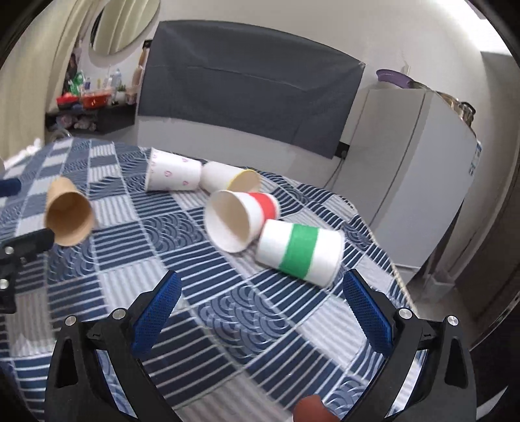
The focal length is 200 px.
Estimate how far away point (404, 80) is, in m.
0.529
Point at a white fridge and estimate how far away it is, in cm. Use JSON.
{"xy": [412, 160], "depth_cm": 49.3}
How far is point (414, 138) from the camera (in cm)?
47.7
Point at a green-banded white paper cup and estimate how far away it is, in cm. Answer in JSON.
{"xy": [307, 252], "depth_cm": 20.3}
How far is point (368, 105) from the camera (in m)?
0.809
